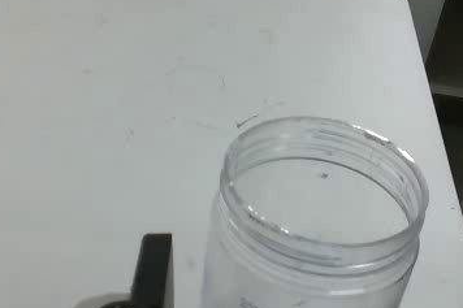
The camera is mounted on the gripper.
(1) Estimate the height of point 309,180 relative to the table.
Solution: Point 309,180 is 159 millimetres above the table.
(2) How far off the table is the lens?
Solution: The camera is 320 millimetres above the table.
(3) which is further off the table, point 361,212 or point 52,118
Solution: Of point 361,212 and point 52,118, point 361,212 is higher.
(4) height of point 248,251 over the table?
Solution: Relative to the table, the height of point 248,251 is 165 millimetres.
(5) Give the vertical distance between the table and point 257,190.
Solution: Measured up from the table, point 257,190 is at 157 millimetres.
